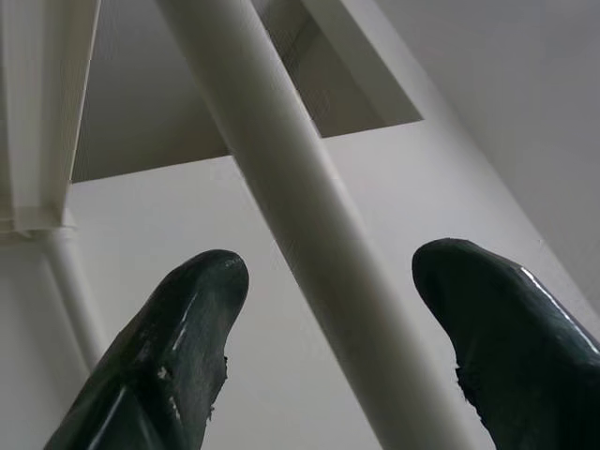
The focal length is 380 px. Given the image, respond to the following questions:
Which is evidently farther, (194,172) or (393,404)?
(194,172)

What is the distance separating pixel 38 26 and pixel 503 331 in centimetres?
33.4

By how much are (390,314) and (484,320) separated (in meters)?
0.021

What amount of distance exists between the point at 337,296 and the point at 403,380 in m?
0.025

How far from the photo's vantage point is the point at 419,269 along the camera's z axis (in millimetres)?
90

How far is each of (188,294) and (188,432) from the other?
23 millimetres

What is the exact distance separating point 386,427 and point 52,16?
1.054ft

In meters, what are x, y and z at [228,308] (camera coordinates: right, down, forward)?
(-0.016, 0.021, 0.087)

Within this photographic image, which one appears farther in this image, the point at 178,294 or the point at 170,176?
the point at 170,176

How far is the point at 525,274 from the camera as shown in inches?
2.84

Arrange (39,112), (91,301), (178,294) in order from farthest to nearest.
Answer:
(91,301), (39,112), (178,294)

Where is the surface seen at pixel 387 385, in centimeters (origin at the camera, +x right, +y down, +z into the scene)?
(2.0, 3.9, 8.6)

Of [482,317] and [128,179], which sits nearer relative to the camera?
[482,317]

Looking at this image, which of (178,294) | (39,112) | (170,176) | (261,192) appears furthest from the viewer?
(170,176)

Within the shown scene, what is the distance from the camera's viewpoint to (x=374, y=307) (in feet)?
0.289

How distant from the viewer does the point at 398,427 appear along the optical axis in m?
0.086

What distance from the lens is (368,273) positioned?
0.089 m

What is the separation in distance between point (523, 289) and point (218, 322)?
6.0cm

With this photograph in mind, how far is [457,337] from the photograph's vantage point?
0.083 m

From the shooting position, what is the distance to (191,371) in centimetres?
6.6

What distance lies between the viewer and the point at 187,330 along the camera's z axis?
6.5 centimetres

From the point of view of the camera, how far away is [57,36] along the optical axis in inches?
10.97

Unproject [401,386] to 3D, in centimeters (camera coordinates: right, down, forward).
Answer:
(2.4, 3.9, 8.7)
